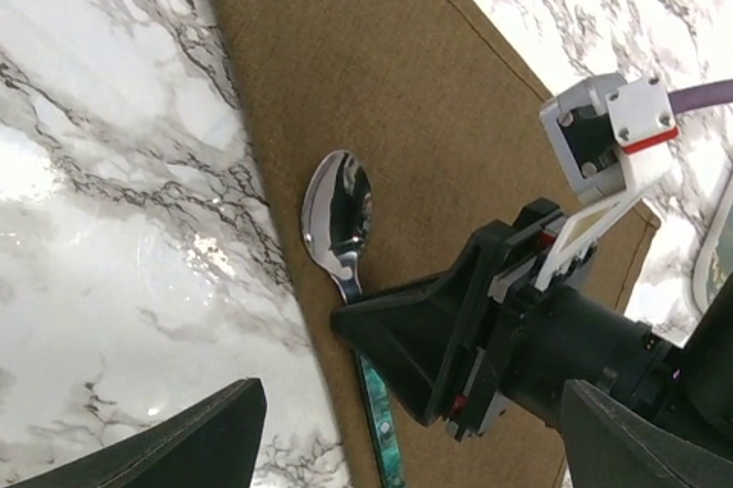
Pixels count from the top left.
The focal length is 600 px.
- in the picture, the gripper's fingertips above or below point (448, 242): below
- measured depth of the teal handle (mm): 356
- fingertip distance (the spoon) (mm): 172
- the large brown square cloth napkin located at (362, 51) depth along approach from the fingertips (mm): 228
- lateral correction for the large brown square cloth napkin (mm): left by 32
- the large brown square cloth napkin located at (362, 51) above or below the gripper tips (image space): above
